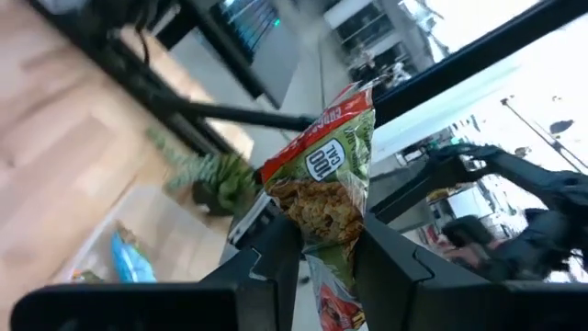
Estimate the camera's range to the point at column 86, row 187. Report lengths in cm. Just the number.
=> 35.4
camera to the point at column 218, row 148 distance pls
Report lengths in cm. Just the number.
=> 58.8
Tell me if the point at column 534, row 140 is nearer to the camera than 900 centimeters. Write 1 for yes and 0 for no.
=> 1
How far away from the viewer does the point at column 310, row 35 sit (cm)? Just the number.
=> 524.2
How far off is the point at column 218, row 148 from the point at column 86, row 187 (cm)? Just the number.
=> 26.1
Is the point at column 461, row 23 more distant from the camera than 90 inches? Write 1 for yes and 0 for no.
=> 1
